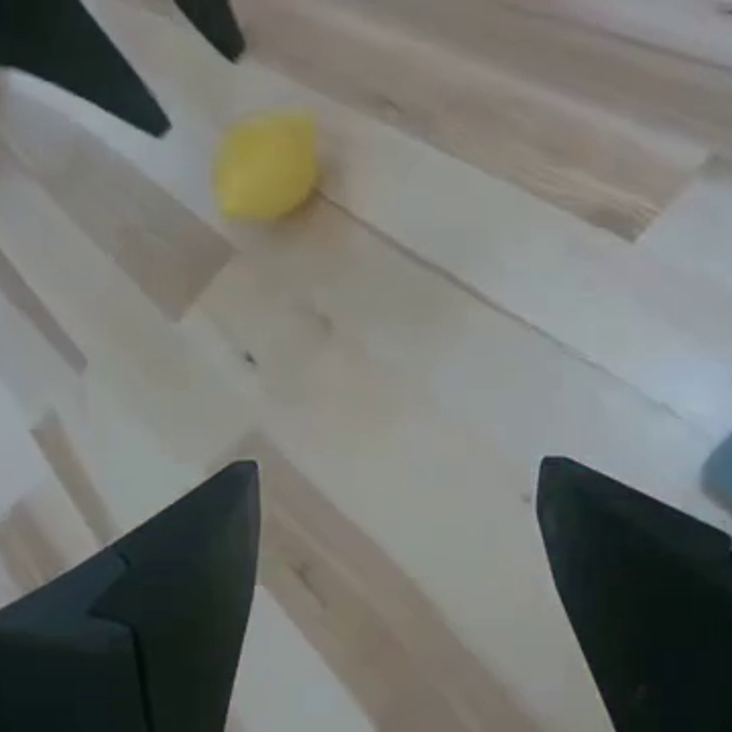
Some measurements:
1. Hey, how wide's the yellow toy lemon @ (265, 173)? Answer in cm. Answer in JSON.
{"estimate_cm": 4.4}
